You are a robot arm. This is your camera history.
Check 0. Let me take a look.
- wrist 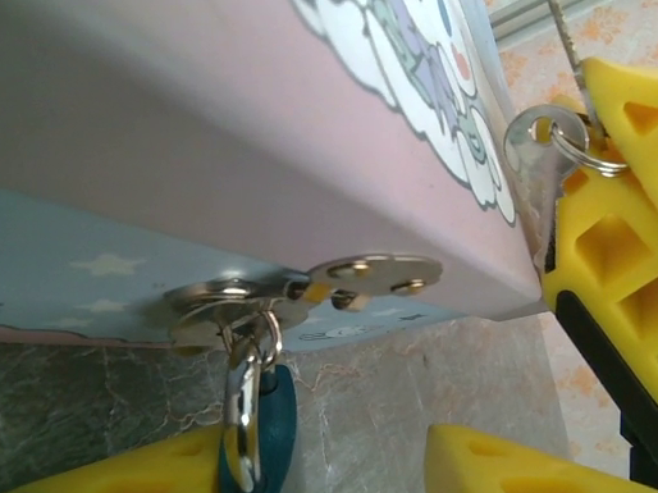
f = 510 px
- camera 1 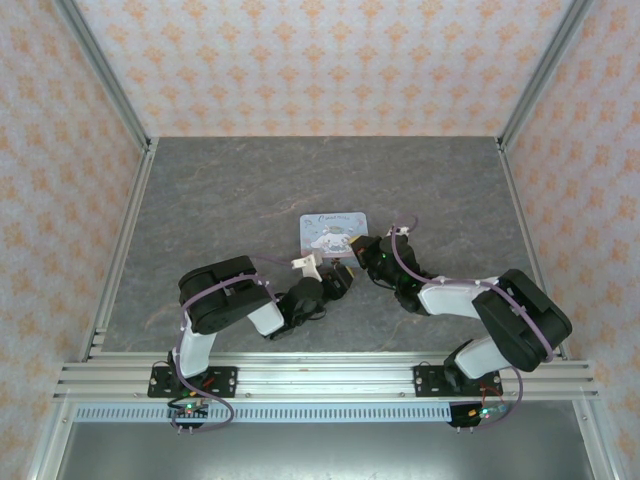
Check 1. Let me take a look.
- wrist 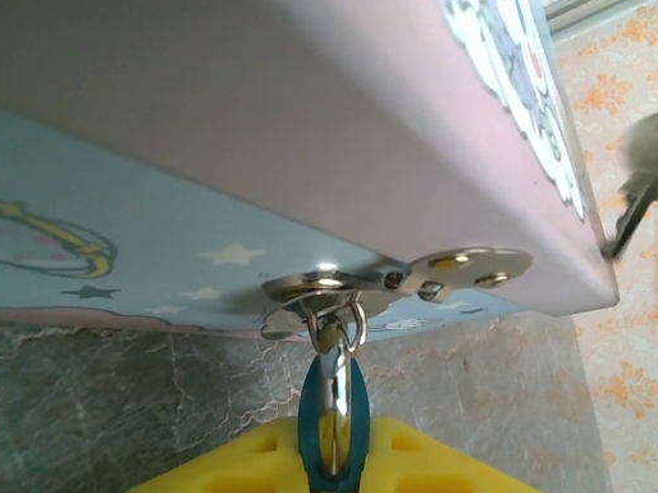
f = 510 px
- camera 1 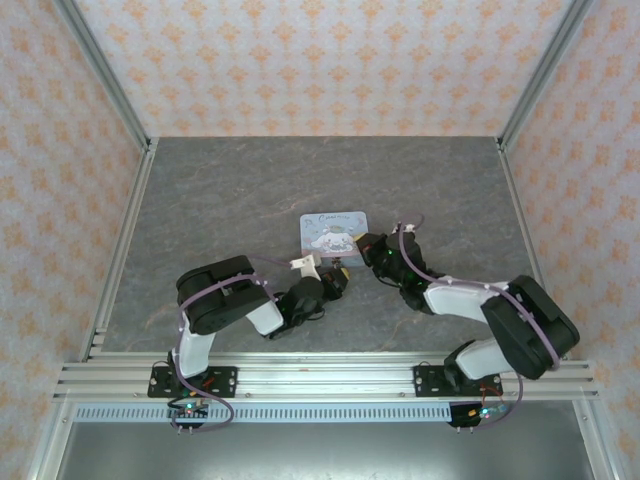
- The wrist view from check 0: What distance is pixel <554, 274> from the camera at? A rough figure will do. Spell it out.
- Nine centimetres.
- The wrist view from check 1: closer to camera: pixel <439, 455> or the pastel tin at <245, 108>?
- The pastel tin at <245, 108>.
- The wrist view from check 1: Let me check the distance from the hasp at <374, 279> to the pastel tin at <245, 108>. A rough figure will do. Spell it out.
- Four centimetres.
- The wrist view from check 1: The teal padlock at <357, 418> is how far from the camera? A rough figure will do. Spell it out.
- Eight centimetres.
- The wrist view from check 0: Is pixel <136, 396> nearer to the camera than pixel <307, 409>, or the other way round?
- Pixel <136, 396>.
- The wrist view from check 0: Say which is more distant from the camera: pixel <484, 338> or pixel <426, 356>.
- Pixel <484, 338>.
